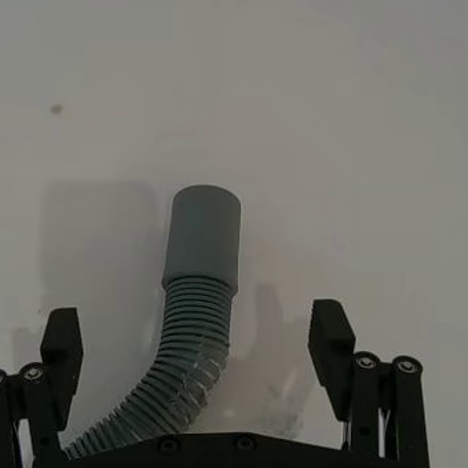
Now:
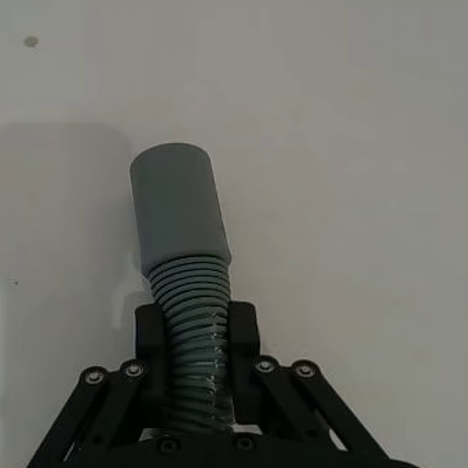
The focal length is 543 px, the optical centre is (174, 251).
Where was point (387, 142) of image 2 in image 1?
[365, 189]
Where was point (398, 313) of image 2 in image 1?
[373, 339]
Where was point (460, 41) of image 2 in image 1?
[433, 99]
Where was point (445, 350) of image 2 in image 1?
hidden
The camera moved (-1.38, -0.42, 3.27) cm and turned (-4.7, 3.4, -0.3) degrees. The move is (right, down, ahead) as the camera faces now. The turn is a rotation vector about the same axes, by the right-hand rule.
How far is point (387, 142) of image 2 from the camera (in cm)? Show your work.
In image 1: (365, 189)
Lens distortion: small
Without the rotation = (365, 189) rotated by (4.7, -3.4, 0.3) degrees = (332, 146)
Parallax in x = 332 - 387 = -55 px
Pixels from centre = 332 - 174 = 158 px
Depth = (focal length · move right - pixels from centre · move ahead) / parallax = (543 · (-1.38) - 158 · 3.27) / (-55) = (-749.34 - 516.66) / (-55) = -1266 / (-55) = 23.0 cm
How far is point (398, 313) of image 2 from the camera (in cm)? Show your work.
In image 1: (373, 339)
Lens distortion: small
Without the rotation = (373, 339) rotated by (4.7, -3.4, 0.3) degrees = (335, 293)
Parallax in x = 335 - 398 = -63 px
Pixels from centre = 335 - 174 = 161 px
Depth = (focal length · move right - pixels from centre · move ahead) / parallax = (543 · (-1.38) - 161 · 3.27) / (-63) = (-749.34 - 526.47) / (-63) = -1275.81 / (-63) = 20.3 cm
